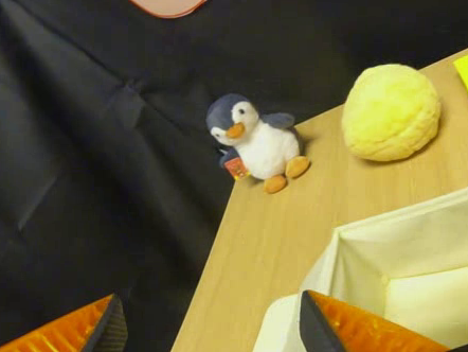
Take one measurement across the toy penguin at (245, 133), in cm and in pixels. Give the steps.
True span ≈ 22.6 cm
Opposite edges: (207, 110), (305, 170)
Apparent span = √((305 − 207)² + (170 − 110)²) = 115 px
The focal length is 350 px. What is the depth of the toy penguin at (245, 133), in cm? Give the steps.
Distance from the camera = focal length × true span ÷ apparent span = 350 × 22.6 ÷ 115 = 68.8 cm
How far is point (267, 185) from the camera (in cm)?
68.3
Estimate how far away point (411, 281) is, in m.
0.32
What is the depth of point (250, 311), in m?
0.48
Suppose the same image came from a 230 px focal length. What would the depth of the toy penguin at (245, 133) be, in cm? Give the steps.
Distance from the camera = focal length × true span ÷ apparent span = 230 × 22.6 ÷ 115 = 45.2 cm
